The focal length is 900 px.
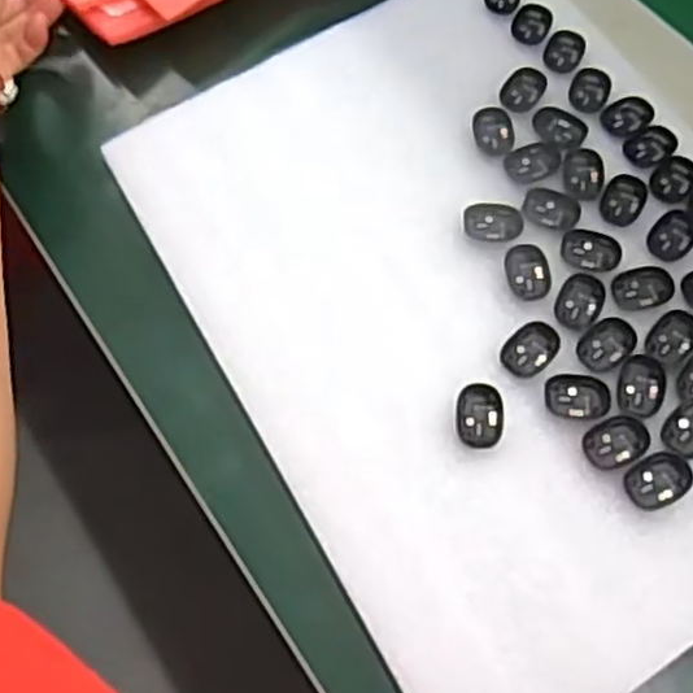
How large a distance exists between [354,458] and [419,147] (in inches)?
6.37

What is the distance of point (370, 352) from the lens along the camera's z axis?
1.334 ft

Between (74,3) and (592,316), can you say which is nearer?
(592,316)

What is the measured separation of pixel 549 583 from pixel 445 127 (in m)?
0.223

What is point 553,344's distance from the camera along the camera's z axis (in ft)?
1.287

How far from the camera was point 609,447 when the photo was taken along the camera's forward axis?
374 mm

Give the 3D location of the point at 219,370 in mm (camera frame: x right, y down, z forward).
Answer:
(-56, 10, 408)

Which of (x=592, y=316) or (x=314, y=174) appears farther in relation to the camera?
(x=314, y=174)

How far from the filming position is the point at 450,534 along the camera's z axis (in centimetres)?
37.0

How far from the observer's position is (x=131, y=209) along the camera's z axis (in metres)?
0.449

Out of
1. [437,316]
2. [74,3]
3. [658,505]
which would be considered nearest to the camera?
[658,505]

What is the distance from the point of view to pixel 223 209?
442mm

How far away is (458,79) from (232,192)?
0.431 feet

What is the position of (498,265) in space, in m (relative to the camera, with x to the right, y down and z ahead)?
(0.071, -0.038, 0.412)

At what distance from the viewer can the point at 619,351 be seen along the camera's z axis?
1.277ft

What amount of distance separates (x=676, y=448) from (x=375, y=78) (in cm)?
24.0

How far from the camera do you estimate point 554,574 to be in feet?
1.175

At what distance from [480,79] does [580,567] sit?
0.803 ft

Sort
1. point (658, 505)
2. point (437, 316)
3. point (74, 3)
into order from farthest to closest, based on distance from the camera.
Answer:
point (74, 3)
point (437, 316)
point (658, 505)

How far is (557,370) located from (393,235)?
102 millimetres

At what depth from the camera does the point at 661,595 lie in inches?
13.84

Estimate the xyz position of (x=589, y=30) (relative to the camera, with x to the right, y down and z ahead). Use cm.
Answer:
(13.1, -17.0, 46.1)

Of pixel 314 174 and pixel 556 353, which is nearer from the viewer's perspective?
pixel 556 353
